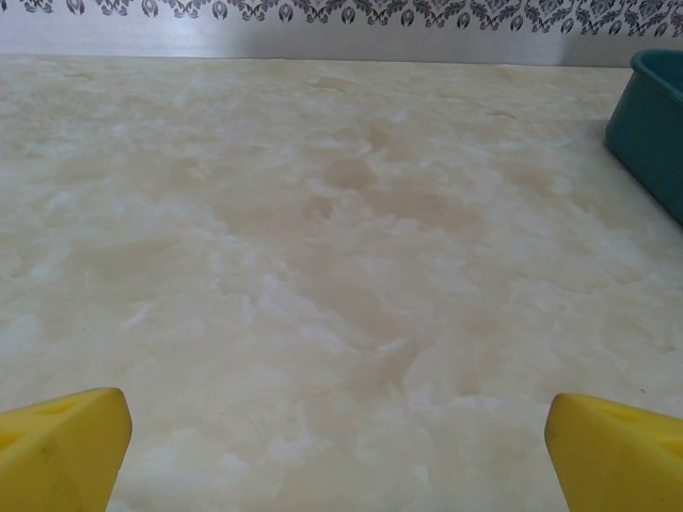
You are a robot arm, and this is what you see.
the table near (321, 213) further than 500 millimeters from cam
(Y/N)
N
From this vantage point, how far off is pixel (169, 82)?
Pixel (169, 82) sits about 359 millimeters away.
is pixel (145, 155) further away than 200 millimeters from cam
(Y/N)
Y
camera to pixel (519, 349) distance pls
199 millimeters, roughly.
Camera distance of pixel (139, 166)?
Depth: 273 millimeters.
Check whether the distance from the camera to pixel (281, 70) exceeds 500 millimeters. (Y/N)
N
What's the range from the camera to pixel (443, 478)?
The depth is 155 millimeters.
